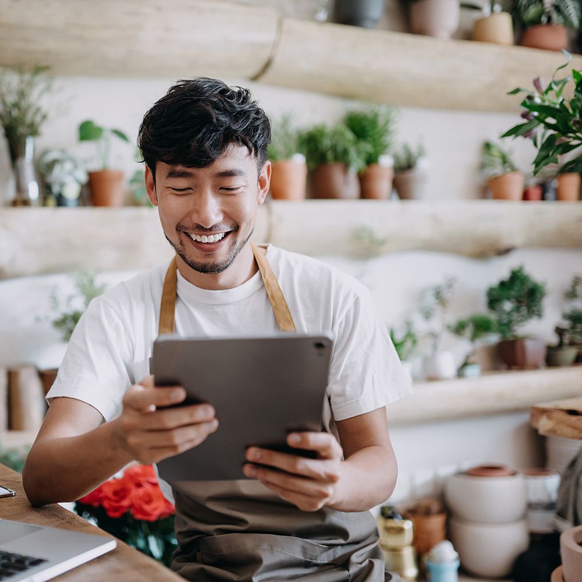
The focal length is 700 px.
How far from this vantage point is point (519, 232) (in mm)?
3654

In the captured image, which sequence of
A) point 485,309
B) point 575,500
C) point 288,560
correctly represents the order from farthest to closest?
point 485,309 → point 575,500 → point 288,560

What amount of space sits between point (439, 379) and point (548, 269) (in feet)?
3.72

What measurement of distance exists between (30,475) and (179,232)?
1.86ft

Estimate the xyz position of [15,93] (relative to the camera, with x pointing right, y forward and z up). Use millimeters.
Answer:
(-1068, 2727, 764)

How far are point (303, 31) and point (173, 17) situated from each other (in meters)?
0.60

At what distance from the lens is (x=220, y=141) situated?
4.72 feet

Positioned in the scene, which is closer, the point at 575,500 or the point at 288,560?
the point at 288,560

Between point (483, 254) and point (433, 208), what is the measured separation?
503 mm

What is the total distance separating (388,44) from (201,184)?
2094 mm

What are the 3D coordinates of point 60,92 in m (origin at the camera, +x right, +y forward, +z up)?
(-0.94, 2.87, 0.81)

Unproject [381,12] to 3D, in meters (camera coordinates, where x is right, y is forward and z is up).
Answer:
(0.43, 3.31, 1.31)

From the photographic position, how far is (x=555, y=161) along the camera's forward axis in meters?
1.64

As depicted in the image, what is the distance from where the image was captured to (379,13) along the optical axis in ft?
10.8

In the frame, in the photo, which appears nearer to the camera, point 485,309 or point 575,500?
point 575,500

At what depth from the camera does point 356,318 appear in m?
1.54

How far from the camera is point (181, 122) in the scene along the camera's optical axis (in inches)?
56.6

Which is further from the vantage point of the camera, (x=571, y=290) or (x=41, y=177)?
(x=571, y=290)

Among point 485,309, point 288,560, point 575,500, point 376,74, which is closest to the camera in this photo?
point 288,560

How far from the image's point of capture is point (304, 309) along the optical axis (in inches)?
61.2

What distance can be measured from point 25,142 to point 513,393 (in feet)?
8.35

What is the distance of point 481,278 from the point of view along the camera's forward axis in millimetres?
3863

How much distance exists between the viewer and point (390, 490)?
1374 mm
